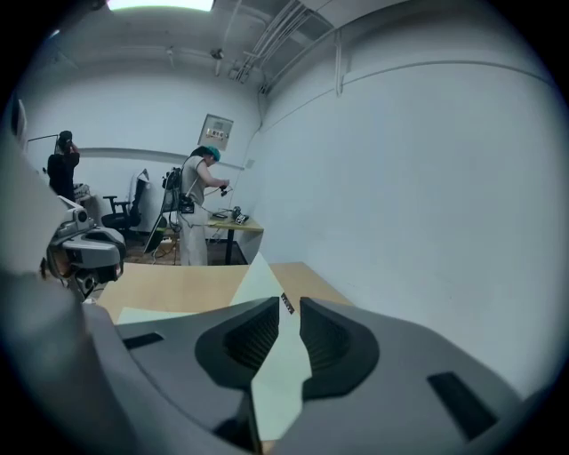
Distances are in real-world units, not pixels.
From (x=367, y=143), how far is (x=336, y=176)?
0.869ft

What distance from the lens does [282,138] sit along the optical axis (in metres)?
1.40

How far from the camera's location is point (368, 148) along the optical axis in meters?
0.60

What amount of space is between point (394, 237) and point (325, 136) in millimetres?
831

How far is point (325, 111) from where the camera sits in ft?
2.79

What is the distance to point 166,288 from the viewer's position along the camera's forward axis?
0.38m

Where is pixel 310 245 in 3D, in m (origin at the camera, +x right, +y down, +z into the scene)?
(0.166, 0.110, 0.923)

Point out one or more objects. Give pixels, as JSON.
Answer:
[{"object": "green sheet", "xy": [277, 378]}, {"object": "white wall", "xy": [427, 179]}]

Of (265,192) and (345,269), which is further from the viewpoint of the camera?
(265,192)

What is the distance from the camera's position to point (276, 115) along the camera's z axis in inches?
63.02

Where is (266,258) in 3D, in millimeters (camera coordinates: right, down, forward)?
(-232, 317, 1475)

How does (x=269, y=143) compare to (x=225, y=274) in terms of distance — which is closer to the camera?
(x=225, y=274)

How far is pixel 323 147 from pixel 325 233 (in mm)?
631

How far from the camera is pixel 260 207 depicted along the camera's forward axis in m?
1.71

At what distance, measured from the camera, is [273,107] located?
5.737 ft

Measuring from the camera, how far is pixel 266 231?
152.9 cm

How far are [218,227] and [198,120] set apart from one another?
1.95 meters
